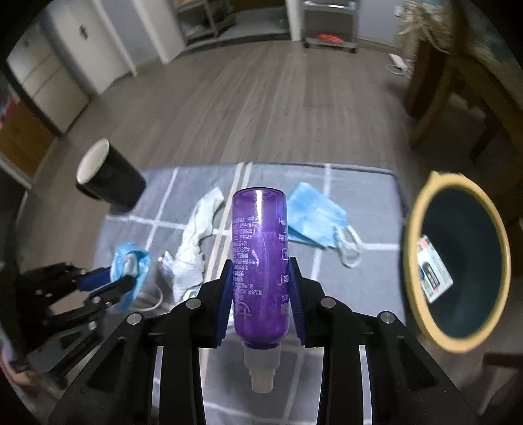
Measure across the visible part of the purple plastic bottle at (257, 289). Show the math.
Physical span ≈ 2.8 cm
Edge pixels: (234, 290), (287, 289)
Apparent span = √((287 − 234)² + (290 − 289)²) = 53 px
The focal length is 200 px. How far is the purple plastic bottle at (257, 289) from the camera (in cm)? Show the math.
Depth = focal length × physical span / apparent span = 200 × 2.8 / 53 = 10.6 cm
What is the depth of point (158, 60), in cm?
123.2
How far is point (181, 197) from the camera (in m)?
0.297
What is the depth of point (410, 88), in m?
0.515
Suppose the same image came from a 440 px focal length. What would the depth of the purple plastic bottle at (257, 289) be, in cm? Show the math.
Depth = focal length × physical span / apparent span = 440 × 2.8 / 53 = 23.2 cm
